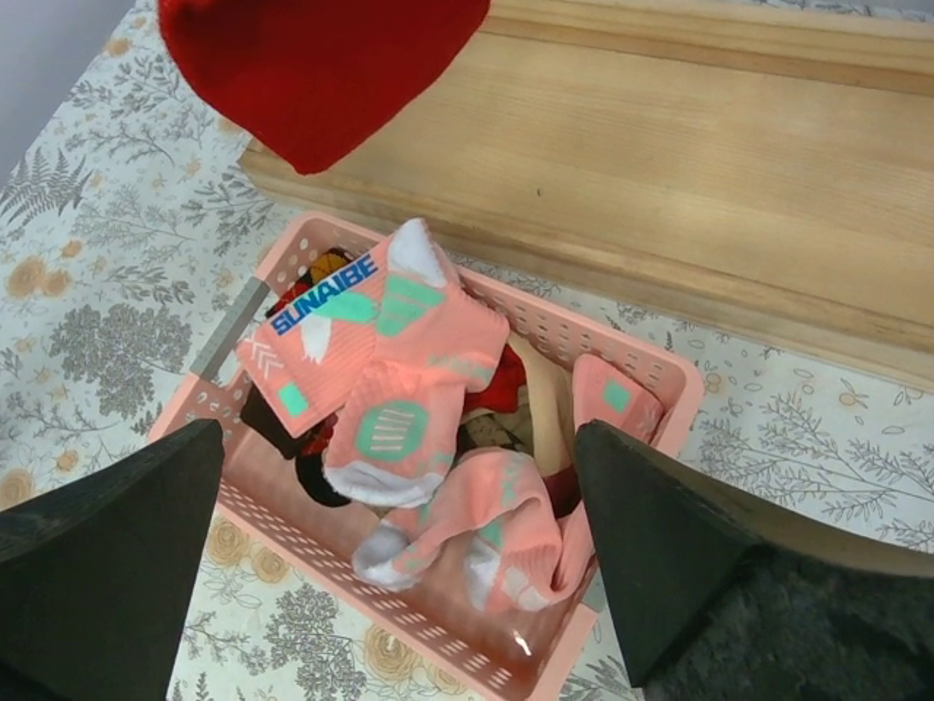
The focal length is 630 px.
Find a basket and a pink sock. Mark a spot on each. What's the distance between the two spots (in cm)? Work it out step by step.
Basket: pixel (510, 653), depth ≈ 38.7 cm
Pink sock: pixel (440, 339), depth ≈ 41.6 cm
Gap across the image ≈ 19.9 cm
Depth gap = 41.6 − 38.7 = 2.9 cm
Total distance = √(gap across the image² + depth gap²) = √(19.9² + 2.9²) = 20.1 cm
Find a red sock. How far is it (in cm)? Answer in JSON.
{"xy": [307, 69], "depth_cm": 17.2}
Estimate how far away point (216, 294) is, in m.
0.560
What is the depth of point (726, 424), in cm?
41.1
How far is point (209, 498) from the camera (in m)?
0.141
